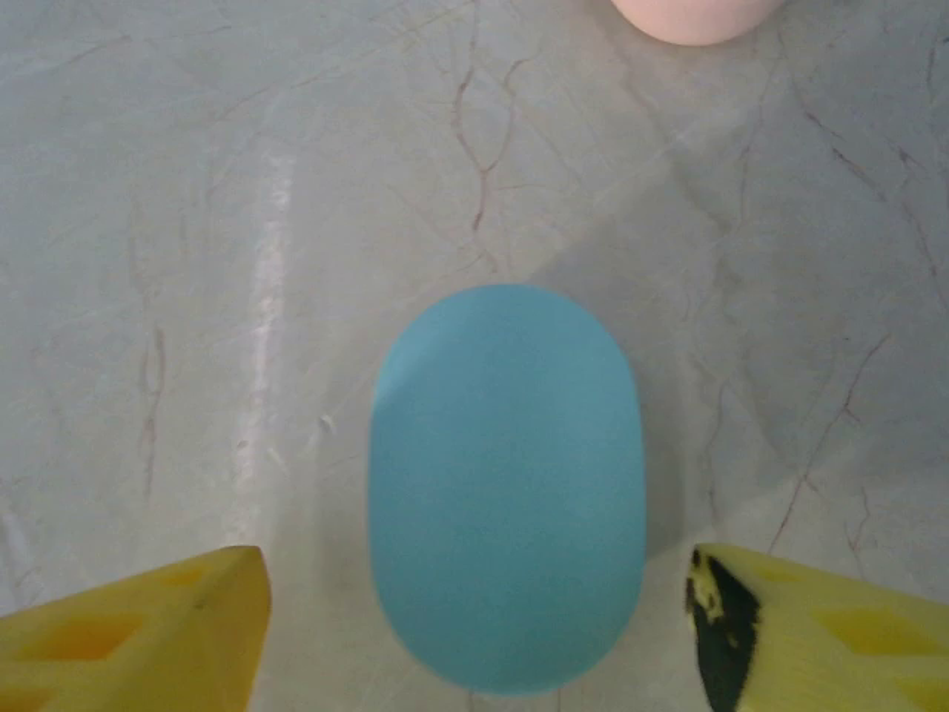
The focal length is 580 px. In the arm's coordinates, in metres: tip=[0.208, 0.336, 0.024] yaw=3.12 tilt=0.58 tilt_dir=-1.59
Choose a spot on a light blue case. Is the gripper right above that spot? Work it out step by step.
Light blue case: at (509, 488)
Where the gripper would land: (476, 577)
Gap right in the image ≈ 0.005 m
Gap up in the image ≈ 0.015 m
Image right, in the arm's axes = (cos(yaw), sin(yaw)) = (cos(3.12), sin(3.12)) = (-1.000, 0.022)
Image up, in the arm's axes = (-sin(yaw), cos(yaw)) = (-0.022, -1.000)
Move = gap right · image right + gap up · image up = 0.005 · (-1.000, 0.022) + 0.015 · (-0.022, -1.000) = (-0.005, -0.015) m
Goal = tip + move = (0.208, 0.336) + (-0.005, -0.015) = (0.203, 0.321) m
Length of the move = √((-0.005)² + (-0.015)²) = 0.016 m
Lined up (within 0.02 m)? 0.016 < 0.02, so yes
